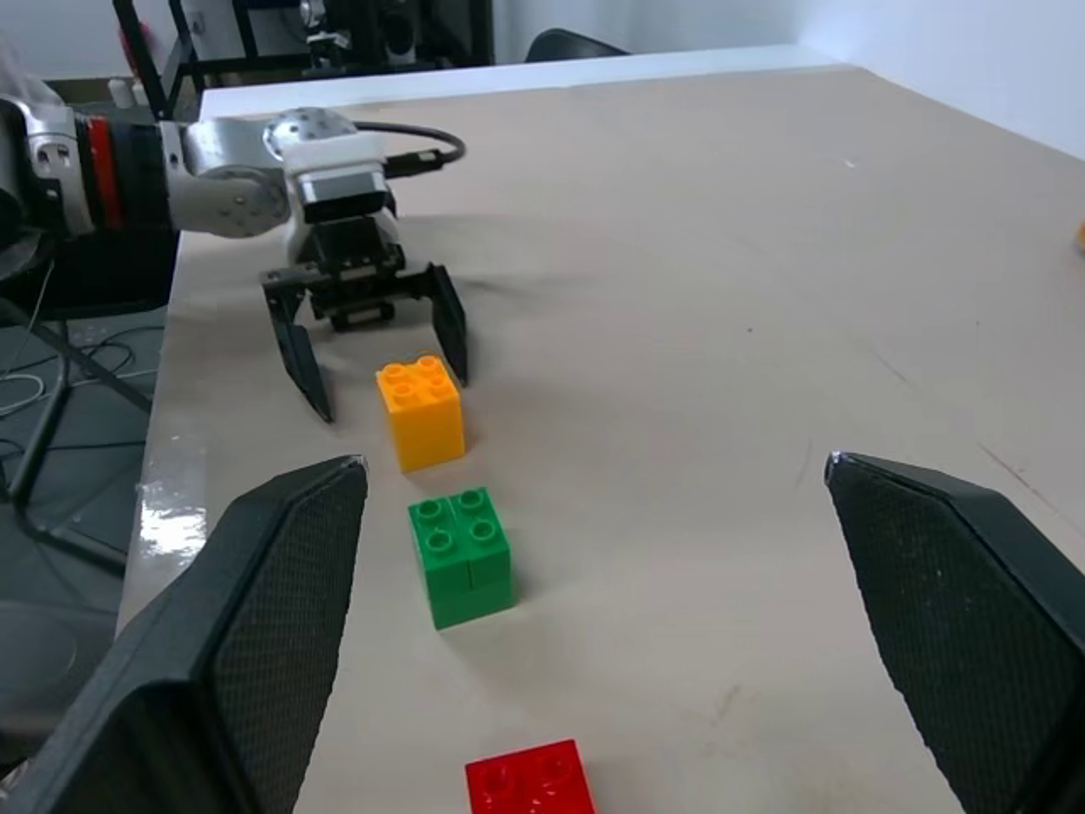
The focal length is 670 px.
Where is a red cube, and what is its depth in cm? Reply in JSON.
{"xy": [531, 784], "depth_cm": 16.9}
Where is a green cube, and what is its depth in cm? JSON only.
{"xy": [461, 551], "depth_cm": 22.2}
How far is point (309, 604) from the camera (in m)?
0.077
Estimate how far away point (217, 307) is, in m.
0.403
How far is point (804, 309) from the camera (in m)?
0.410
